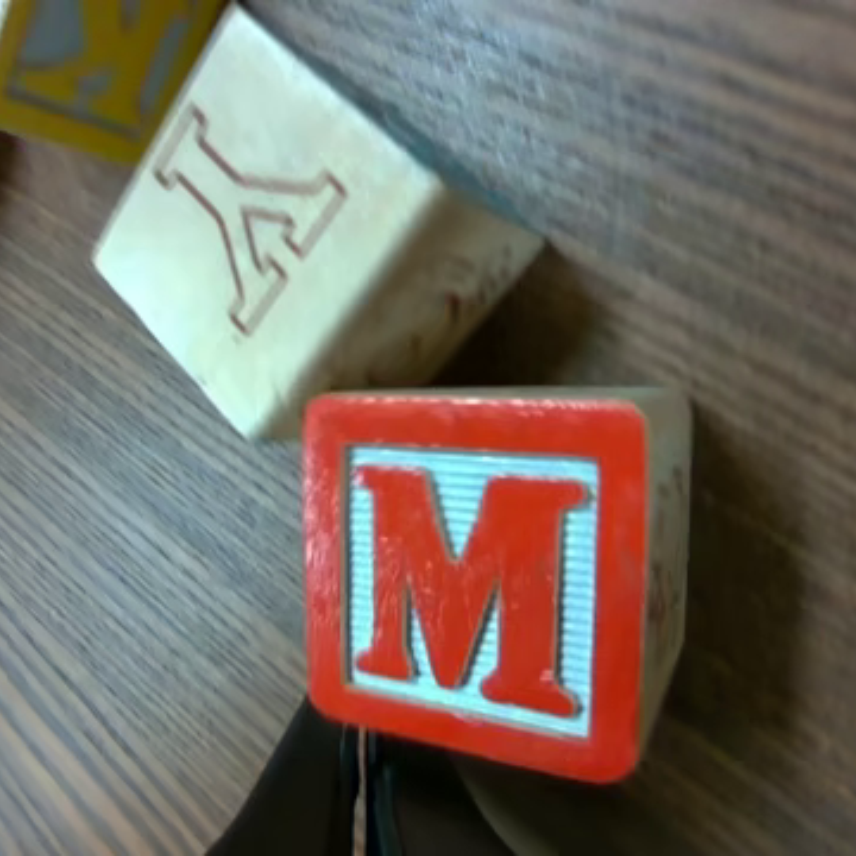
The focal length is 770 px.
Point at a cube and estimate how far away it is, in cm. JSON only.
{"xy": [498, 500], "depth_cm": 6.2}
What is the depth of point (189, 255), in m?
0.075
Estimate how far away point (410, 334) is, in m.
0.078
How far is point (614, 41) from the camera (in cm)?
8.3
